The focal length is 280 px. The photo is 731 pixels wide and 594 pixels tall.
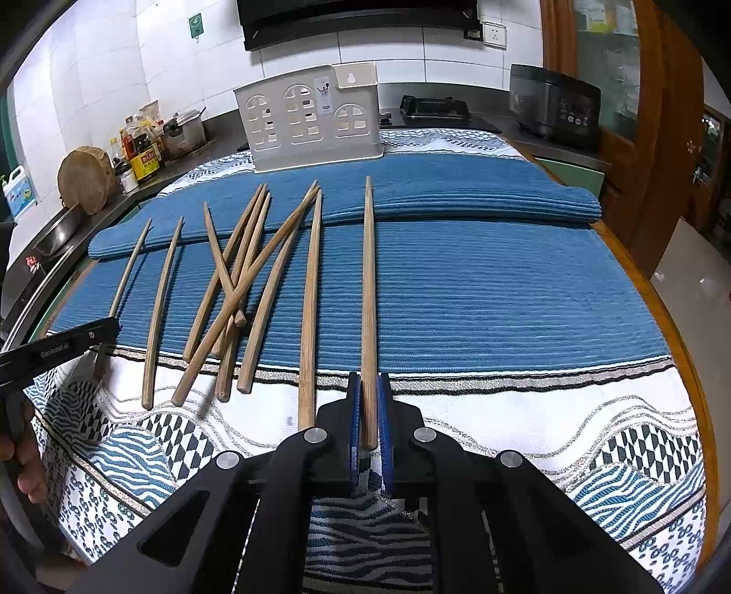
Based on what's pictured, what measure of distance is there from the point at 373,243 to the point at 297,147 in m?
0.24

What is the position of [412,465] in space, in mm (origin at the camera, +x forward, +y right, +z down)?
(67, 13, 41)

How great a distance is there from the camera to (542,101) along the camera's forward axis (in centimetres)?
49.9

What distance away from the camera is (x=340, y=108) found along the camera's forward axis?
0.29m

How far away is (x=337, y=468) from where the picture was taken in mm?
65

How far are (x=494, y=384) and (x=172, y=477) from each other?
0.17m

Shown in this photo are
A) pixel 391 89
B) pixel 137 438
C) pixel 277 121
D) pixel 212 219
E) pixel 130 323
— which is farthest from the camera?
pixel 391 89

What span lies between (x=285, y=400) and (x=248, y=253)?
128 mm

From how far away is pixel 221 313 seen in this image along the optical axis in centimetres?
14.8

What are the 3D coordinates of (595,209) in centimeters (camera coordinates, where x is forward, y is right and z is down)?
(19.2, 22.6, -9.9)

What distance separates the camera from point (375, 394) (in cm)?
12.2

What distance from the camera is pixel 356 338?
6.00 inches

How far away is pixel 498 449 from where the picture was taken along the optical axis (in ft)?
0.33

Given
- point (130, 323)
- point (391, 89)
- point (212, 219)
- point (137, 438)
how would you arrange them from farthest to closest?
point (391, 89)
point (212, 219)
point (130, 323)
point (137, 438)

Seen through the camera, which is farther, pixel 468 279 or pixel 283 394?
pixel 468 279

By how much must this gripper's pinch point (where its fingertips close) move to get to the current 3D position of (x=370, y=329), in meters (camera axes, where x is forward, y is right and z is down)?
(0.020, 0.002, -0.027)

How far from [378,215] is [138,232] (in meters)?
0.34

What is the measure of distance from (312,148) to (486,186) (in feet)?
0.76

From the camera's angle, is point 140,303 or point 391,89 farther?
point 391,89

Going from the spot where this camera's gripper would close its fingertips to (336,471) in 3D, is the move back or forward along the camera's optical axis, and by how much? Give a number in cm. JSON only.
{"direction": "back", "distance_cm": 6.5}

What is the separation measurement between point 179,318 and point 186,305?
0.50 inches

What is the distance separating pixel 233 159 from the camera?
1.527ft

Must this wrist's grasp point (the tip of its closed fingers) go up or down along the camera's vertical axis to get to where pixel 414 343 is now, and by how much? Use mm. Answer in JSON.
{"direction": "up", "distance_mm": 20}

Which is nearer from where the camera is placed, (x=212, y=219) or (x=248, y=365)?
(x=248, y=365)

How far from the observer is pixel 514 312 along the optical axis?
152 mm

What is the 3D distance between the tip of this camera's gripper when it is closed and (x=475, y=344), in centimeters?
6.2

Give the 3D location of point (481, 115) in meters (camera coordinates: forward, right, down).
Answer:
(0.803, 0.443, -0.738)
